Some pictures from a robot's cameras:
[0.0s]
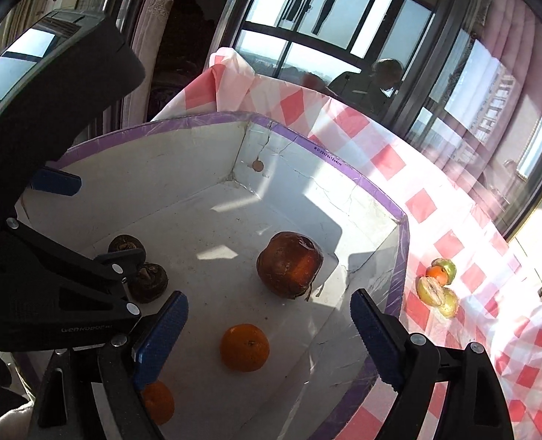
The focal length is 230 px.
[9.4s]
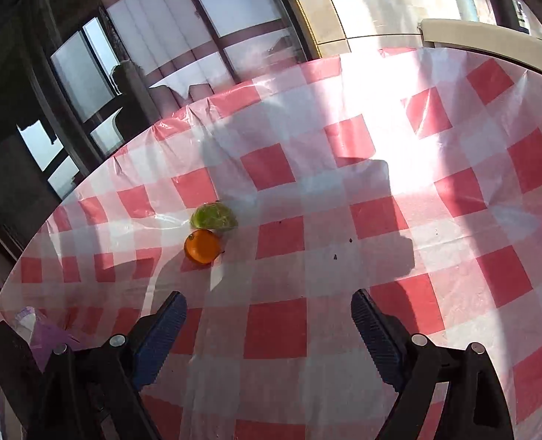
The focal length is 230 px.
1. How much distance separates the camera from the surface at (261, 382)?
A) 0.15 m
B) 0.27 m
A
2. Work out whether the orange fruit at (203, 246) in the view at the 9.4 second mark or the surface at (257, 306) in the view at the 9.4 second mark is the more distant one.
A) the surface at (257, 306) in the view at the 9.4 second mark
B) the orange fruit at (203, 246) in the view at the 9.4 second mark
B
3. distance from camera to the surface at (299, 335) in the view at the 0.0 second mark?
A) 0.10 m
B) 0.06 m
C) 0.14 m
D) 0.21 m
D
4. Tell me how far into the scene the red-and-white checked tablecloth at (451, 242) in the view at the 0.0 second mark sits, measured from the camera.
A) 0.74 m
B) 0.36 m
B
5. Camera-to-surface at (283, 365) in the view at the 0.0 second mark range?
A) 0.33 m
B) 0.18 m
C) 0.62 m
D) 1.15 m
B
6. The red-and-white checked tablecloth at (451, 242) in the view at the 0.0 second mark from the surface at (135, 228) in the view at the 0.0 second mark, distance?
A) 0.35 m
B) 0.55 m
B
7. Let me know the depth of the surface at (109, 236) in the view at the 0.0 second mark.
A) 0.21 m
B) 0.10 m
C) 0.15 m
A
